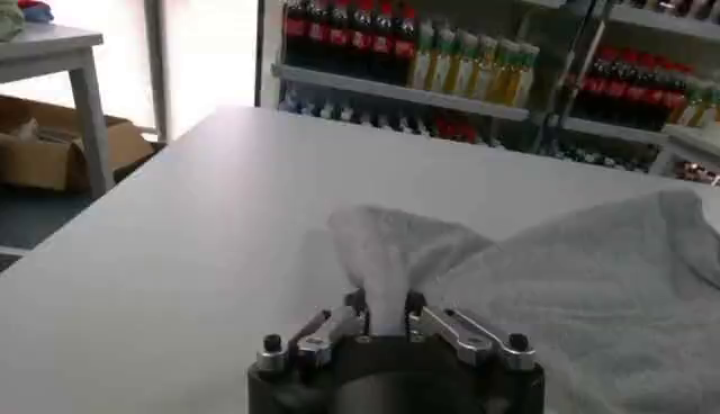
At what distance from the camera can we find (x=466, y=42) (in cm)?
121.2

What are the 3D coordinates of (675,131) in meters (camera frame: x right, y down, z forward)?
(0.957, -0.246, 1.121)

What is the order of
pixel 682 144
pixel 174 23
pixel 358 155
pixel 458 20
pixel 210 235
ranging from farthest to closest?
1. pixel 174 23
2. pixel 458 20
3. pixel 682 144
4. pixel 358 155
5. pixel 210 235

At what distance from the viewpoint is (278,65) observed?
3.973ft

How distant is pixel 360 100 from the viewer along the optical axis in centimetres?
149.0

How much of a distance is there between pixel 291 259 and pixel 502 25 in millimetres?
1586

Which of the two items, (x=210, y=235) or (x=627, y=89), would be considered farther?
(x=627, y=89)

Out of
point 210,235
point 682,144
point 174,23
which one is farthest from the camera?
point 174,23

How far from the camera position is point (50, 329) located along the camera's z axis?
17.6 cm

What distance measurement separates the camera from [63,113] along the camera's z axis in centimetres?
182.5

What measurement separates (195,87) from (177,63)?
13.0 centimetres

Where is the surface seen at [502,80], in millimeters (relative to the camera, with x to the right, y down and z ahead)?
(481, -448, 1260)

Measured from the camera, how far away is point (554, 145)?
1.234 m

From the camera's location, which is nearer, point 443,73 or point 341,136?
point 341,136

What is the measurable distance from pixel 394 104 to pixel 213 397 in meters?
1.454

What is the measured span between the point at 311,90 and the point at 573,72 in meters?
0.919

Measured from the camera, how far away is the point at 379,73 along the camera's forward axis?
125.1 cm

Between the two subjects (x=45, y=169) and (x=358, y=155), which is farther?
(x=45, y=169)

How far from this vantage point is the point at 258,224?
28.6 centimetres

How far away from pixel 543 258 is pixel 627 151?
5.407ft

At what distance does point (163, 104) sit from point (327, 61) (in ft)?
3.642

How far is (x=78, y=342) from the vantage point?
0.173 metres

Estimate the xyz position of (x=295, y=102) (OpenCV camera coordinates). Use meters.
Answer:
(-0.256, -0.422, 1.439)
